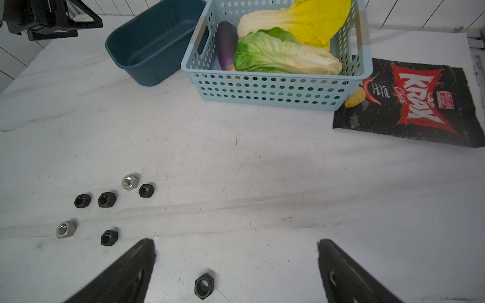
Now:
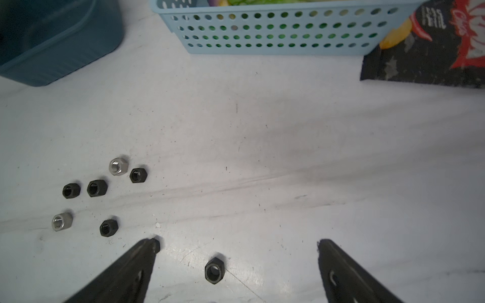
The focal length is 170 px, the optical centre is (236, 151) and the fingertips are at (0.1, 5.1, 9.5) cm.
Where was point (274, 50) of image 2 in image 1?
[267, 102]
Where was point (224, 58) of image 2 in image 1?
[230, 105]
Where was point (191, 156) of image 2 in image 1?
[195, 177]
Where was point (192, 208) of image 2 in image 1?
[190, 224]
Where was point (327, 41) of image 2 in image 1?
[305, 99]
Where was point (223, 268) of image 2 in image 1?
[212, 285]
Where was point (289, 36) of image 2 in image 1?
[277, 94]
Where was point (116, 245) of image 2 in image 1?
[111, 256]
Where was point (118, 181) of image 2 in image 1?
[126, 195]
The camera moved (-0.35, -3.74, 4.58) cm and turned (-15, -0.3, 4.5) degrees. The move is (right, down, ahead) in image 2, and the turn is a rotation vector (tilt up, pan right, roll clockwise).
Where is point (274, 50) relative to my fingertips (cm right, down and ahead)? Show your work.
Same point in image 1: (267, 102)
Lens distortion: small
Without the rotation = (267, 102) rotated by (15, 0.3, -4.5) degrees = (265, 46)
Parallax in x = 265 - 274 = -9 px, too small to triangulate
Estimated depth ~ 24.6 cm
Right of the camera ~ 5.6 cm
Down from the camera ~ -13.7 cm
Offset = (right, down, depth) - fingertips = (5.6, -13.7, 24.6) - (0.1, 5.1, 9.5) = (5.5, -18.8, 15.1) cm
If I closed now, would that point be between the fingertips? no
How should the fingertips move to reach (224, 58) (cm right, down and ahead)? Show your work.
Same point in image 1: (230, 105)
Lens distortion: small
Without the rotation = (230, 105) rotated by (15, 0.3, -4.5) degrees = (224, 53)
Parallax in y = 53 - 58 = -5 px, too small to triangulate
Estimated depth ~ 27.1 cm
Right of the camera ~ -1.8 cm
Down from the camera ~ -13.9 cm
Offset = (right, down, depth) - fingertips = (-1.8, -13.9, 27.1) - (0.1, 5.1, 9.5) = (-1.9, -19.0, 17.6) cm
If I closed now, would that point be between the fingertips? no
